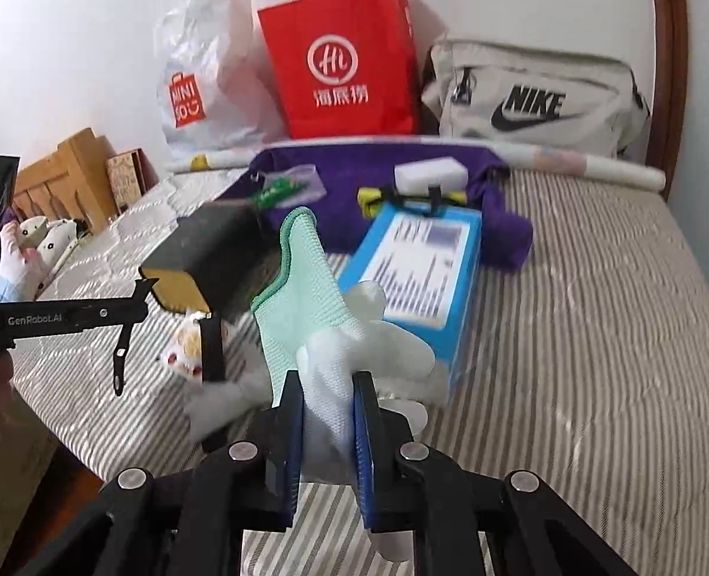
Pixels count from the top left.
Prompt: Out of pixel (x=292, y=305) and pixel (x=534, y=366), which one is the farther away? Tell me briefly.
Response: Comparing pixel (x=292, y=305) with pixel (x=534, y=366), the object at greater depth is pixel (x=534, y=366).

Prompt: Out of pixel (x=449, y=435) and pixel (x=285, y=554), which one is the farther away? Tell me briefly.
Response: Comparing pixel (x=449, y=435) with pixel (x=285, y=554), the object at greater depth is pixel (x=449, y=435).

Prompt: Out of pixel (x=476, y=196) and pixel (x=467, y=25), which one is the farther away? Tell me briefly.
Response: Comparing pixel (x=476, y=196) with pixel (x=467, y=25), the object at greater depth is pixel (x=467, y=25).

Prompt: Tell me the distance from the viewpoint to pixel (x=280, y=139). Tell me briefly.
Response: The camera sees pixel (x=280, y=139) at a depth of 24.9 inches.

